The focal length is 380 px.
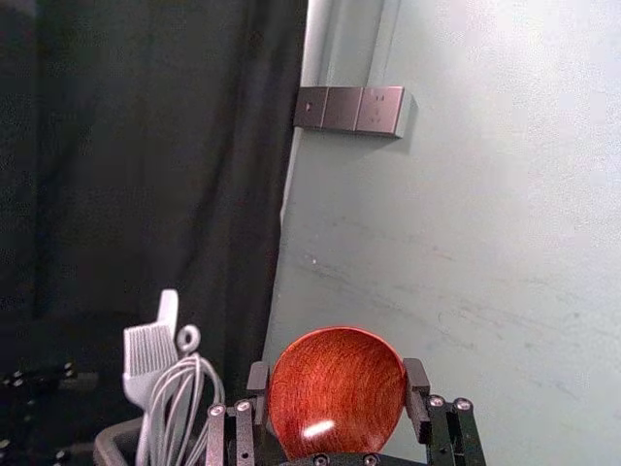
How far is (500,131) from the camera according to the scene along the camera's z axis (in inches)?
24.41

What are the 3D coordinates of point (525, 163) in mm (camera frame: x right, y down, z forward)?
(339, -111, 598)

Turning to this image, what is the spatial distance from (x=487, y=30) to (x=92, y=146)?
0.72 m

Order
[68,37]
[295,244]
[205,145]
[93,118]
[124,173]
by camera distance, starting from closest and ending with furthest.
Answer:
[68,37] → [93,118] → [124,173] → [205,145] → [295,244]

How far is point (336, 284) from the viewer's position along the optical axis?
2.740 feet

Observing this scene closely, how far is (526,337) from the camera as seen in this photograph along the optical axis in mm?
599

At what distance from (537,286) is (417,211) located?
0.764 ft

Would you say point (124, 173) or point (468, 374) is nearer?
point (468, 374)

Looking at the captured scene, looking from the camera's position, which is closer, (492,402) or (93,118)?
(492,402)

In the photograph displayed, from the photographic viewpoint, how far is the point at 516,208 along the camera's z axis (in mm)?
607

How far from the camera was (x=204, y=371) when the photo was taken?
0.819ft

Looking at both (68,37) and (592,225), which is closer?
(592,225)

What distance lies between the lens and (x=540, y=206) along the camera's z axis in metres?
0.58

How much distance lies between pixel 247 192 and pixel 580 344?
0.68 m

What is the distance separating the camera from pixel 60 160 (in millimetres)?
667

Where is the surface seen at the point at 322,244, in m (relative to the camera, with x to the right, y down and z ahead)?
(0.028, 0.023, 0.859)

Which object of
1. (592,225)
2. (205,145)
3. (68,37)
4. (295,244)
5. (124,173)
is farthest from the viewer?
(295,244)

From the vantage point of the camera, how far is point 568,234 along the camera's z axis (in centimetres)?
56.2

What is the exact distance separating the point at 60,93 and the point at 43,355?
43.9cm

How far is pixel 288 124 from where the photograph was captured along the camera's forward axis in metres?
0.87

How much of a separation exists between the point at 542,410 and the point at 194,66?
86.0cm

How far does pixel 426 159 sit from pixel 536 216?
0.21 m

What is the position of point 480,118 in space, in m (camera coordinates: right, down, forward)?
(0.288, -0.194, 0.640)
